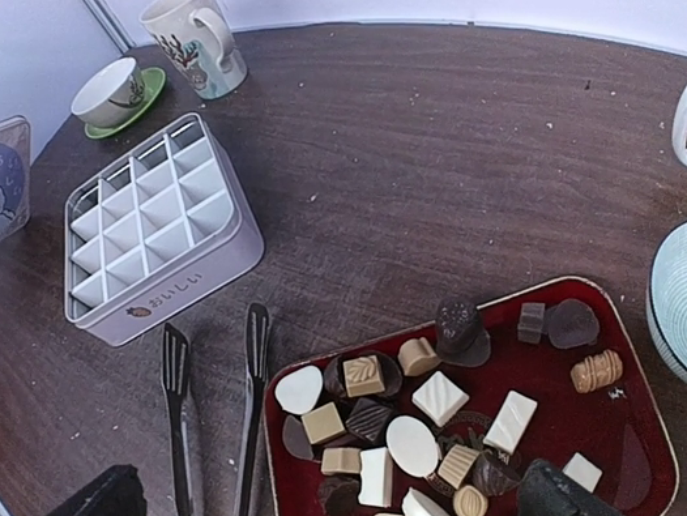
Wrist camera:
Tell me the distance between pixel x=640, y=154 and pixel x=490, y=285. I need it in centimeters. Number only.

18.7

Tell me the distance between pixel x=393, y=254 and pixel x=478, y=349. I need it in centimeters. Number only.

10.7

Tell me the distance between pixel x=543, y=405 and pixel x=486, y=203. I need it in centimeters. Number only.

16.2

Estimate the distance from the camera to pixel x=490, y=285. I need it in centimeters. Number only.

30.2

Pixel x=478, y=349 is how far from the camera in centimeters? Number only.

26.2

Pixel x=543, y=405 vs pixel x=393, y=254: is the first one nearer the camera? True or false?

true

Pixel x=486, y=203 — depth in centimeters? Number only.

33.7

What's the depth of pixel x=408, y=448 in this frame in centimeters? Number only.

24.4

